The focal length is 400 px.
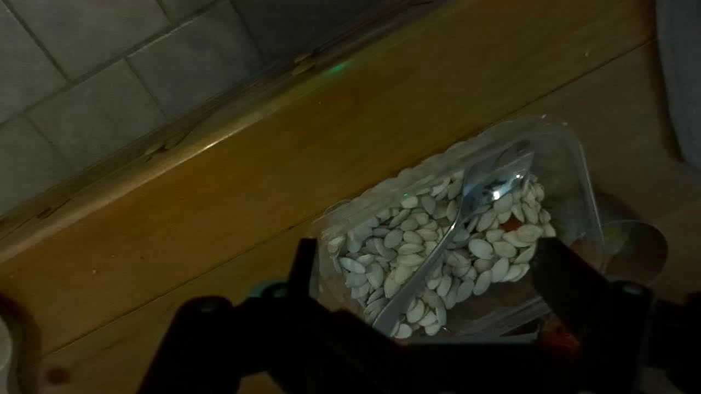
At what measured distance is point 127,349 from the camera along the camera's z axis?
333 millimetres

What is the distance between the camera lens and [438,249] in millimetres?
287

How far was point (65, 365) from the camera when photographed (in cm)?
33.1

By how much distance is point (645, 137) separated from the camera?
1.020ft

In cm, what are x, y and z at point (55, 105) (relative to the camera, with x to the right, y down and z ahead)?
(-78.6, -24.8, 106.0)

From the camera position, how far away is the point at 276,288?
0.12 metres

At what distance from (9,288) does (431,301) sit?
310mm

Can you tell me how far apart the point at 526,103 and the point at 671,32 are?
0.349ft

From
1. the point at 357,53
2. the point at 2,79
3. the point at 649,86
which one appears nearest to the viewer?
the point at 357,53

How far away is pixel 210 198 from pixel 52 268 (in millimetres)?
128

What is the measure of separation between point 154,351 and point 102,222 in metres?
0.12

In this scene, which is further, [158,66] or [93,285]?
[158,66]

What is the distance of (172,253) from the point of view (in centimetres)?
30.0

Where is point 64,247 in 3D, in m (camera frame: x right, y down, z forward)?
(-0.206, 0.034, 0.287)

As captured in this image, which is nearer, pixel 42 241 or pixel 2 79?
pixel 42 241

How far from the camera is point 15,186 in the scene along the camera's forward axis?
112.7cm

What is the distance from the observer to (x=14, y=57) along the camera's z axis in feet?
3.28

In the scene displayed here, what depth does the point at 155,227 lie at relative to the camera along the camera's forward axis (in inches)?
11.41

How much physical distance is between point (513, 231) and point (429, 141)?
0.292 ft

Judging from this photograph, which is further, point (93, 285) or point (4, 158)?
point (4, 158)

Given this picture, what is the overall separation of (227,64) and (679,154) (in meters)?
1.00

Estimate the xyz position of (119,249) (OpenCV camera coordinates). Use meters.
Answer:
(-0.171, 0.036, 0.293)

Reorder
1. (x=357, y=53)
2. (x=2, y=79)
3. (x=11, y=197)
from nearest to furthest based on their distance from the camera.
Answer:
(x=357, y=53) < (x=2, y=79) < (x=11, y=197)
